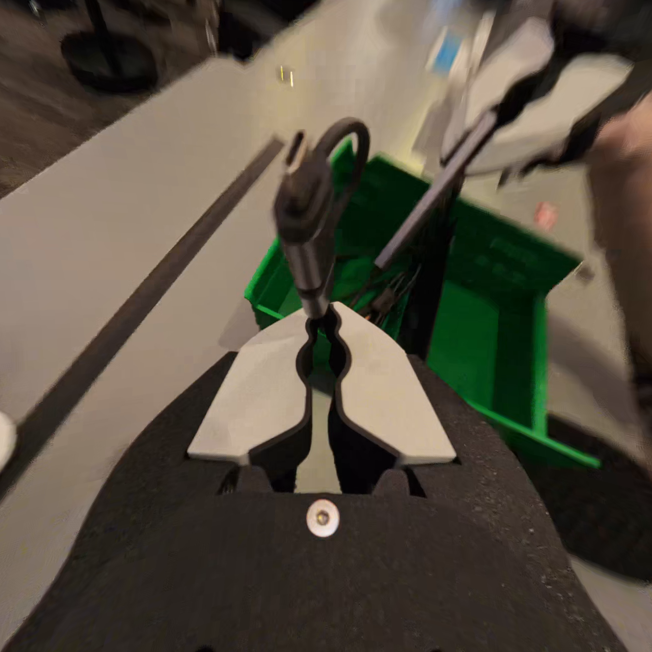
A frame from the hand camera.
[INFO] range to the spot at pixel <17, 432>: 20 centimeters
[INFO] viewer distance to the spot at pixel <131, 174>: 31 centimeters
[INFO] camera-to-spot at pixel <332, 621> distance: 4 centimeters
